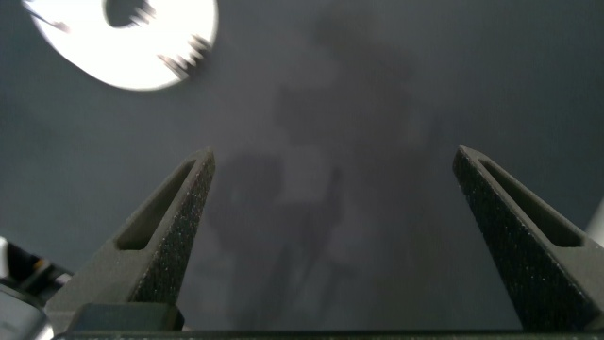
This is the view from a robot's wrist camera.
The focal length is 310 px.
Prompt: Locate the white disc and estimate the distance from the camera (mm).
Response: <124, 42>, 270 mm

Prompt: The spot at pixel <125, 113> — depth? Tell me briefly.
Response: In this image, the depth of the spot at pixel <125, 113> is roughly 278 mm.

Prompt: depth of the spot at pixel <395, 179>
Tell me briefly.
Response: The spot at pixel <395, 179> appears at a camera distance of 321 mm.

